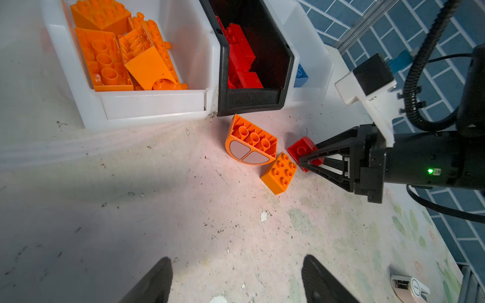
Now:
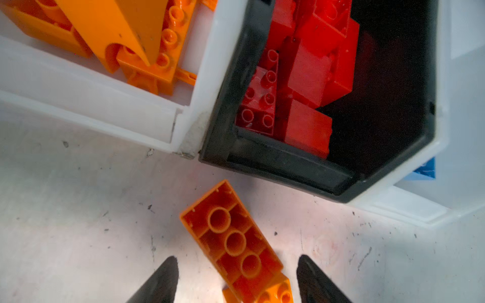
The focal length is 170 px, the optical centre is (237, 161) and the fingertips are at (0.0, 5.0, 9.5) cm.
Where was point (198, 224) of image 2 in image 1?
[238, 135]
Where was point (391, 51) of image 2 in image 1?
[261, 32]
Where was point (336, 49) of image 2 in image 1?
[237, 41]
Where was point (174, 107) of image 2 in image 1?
[202, 91]
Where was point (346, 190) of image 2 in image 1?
[279, 99]
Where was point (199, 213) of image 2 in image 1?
[236, 131]
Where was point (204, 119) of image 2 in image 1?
[217, 89]
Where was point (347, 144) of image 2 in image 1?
[268, 79]
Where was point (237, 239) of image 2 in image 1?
[255, 136]
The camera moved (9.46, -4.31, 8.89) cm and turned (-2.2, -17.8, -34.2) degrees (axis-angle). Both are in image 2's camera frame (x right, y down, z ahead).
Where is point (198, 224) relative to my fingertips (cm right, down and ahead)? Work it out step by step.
Match in image 1: (238, 135)
Lens distortion: small
Corrected for the turn = (238, 135) rotated by (2.2, 17.8, 34.2) degrees = (308, 148)
Parallax in x = 308 - 198 = 110 px
Pixels from centre = 308 - 237 = 71 px
Depth = (focal length * move right - pixels from centre * move ahead) / parallax = (170 * 9.46 - 71 * 8.89) / 110 = (1608.2 - 631.19) / 110 = 977.01 / 110 = 8.9 cm
Right of the camera: about -2.0 cm
Down from the camera: about 3.1 cm
Offset = (right, down, depth) - fingertips = (-2.0, 3.1, 8.9) - (0.0, 5.0, 9.5) = (-2.0, -1.9, -0.6) cm
Between the fingers? no
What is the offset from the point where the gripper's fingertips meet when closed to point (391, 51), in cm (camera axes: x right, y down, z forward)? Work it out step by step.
Match in image 1: (261, 32)
Lens distortion: small, but non-square pixels can throw off triangulation
Depth by eye: about 12.1 cm
Right of the camera: about 11.0 cm
Down from the camera: about -7.4 cm
Offset = (right, down, depth) - fingertips = (11.0, -7.4, 12.1) - (0.0, 5.0, 9.5) = (11.0, -12.4, 2.6) cm
Between the fingers? no
